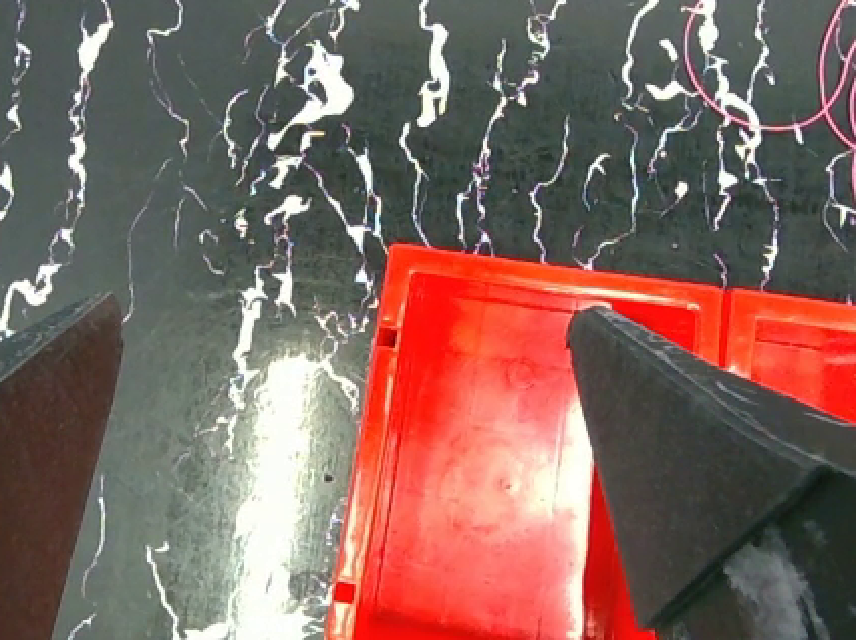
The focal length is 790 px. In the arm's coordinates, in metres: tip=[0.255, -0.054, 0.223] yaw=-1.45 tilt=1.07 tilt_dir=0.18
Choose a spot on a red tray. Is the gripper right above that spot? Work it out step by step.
Red tray: at (480, 584)
Going straight down, the gripper lands at: (392, 349)
Offset right in the image ~ 0.033 m
Offset up in the image ~ -0.098 m
Image right, in the arm's axes = (cos(yaw), sin(yaw)) = (cos(-1.45), sin(-1.45)) = (0.121, -0.993)
Image up, in the arm's axes = (-sin(yaw), cos(yaw)) = (0.993, 0.121)
Move = offset right * image right + offset up * image up = 0.033 * (0.121, -0.993) + (-0.098) * (0.993, 0.121) = (-0.093, -0.045) m
Goal = tip + move = (0.255, -0.054) + (-0.093, -0.045) = (0.162, -0.099) m
Length of the move = sqrt((-0.093)**2 + (-0.045)**2) = 0.103 m
Lined up (within 0.02 m)? 0.103 >= 0.02, so no
